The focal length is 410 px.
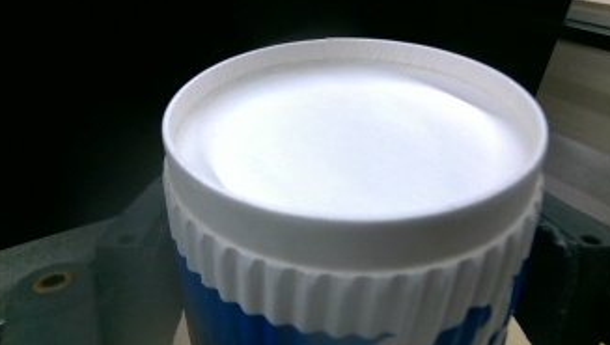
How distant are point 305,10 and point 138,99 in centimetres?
54.5

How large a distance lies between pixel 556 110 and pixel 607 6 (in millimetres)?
408

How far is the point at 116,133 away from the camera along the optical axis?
1.211 metres

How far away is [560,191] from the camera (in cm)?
176.7

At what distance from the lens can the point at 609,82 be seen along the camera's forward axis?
1.453m

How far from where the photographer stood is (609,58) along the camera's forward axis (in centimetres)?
143.9

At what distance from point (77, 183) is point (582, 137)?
183.4cm

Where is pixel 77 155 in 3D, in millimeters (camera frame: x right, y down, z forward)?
(-695, -52, 1217)

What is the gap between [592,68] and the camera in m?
1.491

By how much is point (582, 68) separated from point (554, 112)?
0.649 ft

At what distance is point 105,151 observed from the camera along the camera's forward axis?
123.7 cm

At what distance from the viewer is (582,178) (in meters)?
1.827

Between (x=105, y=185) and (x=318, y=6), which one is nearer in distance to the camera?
(x=318, y=6)

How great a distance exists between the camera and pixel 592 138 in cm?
153.8

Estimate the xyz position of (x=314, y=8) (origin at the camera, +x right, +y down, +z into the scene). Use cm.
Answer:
(2.3, -42.0, 102.9)

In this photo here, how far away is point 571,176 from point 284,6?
1572 millimetres

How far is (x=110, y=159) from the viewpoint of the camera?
1.256m

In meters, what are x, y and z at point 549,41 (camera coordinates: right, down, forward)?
(0.752, -0.403, 1.245)

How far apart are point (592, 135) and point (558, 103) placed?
0.176m
